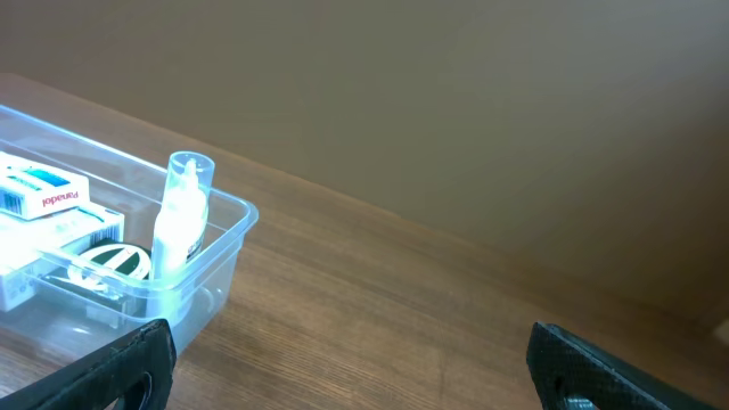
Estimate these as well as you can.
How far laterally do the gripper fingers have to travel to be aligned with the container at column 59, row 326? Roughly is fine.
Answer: Left: 23 cm.
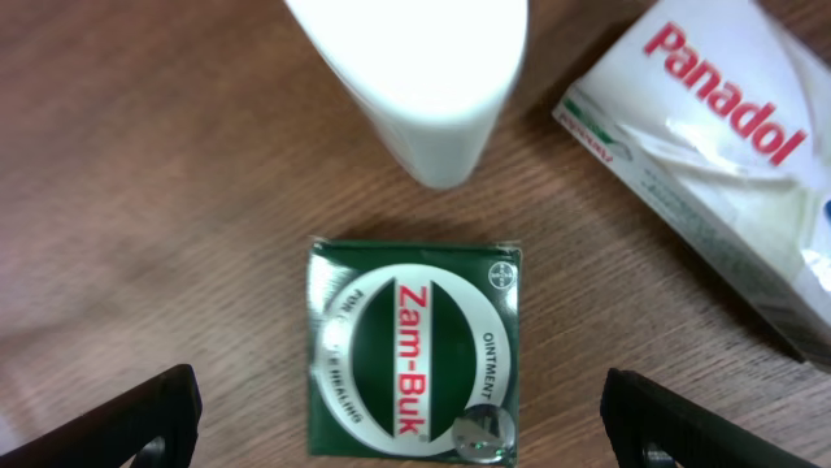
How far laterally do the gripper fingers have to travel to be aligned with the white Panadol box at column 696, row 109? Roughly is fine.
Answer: Right: 8 cm.
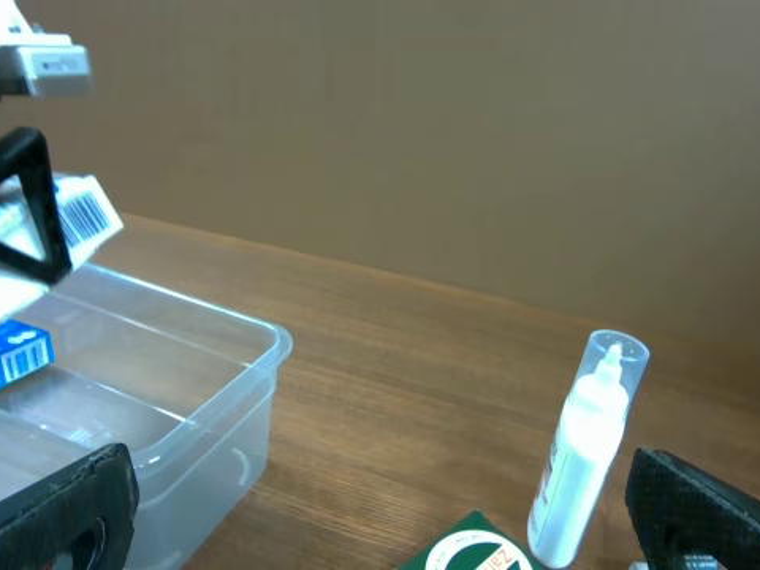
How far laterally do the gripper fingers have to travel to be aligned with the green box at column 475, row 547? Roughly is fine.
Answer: Right: 4 cm.
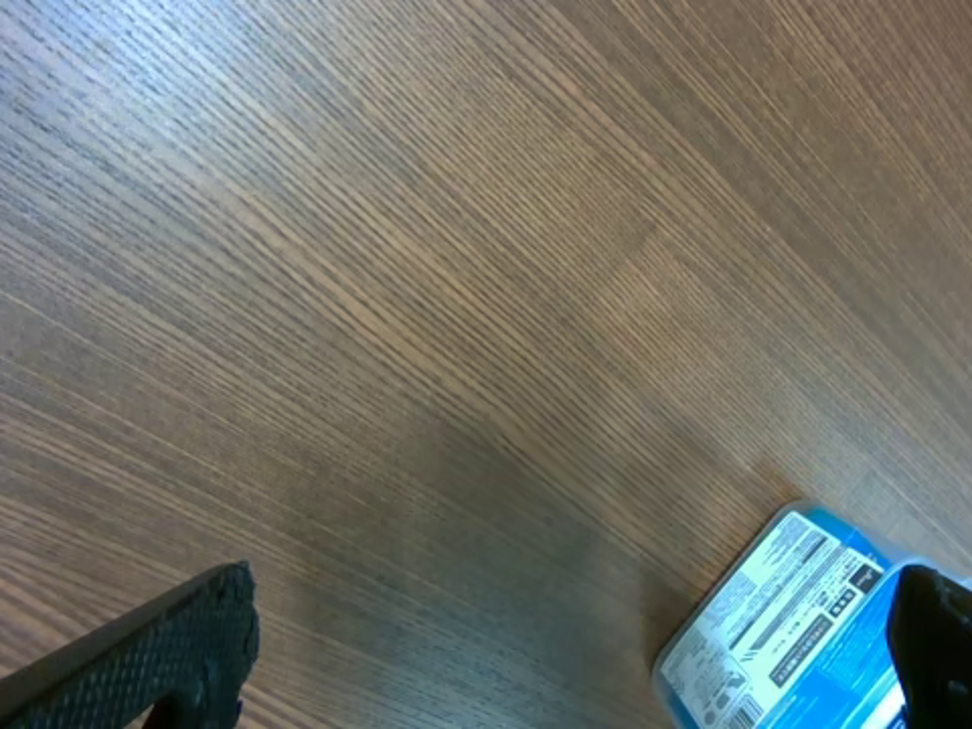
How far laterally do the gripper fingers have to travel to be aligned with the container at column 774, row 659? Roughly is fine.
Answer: Right: 8 cm.
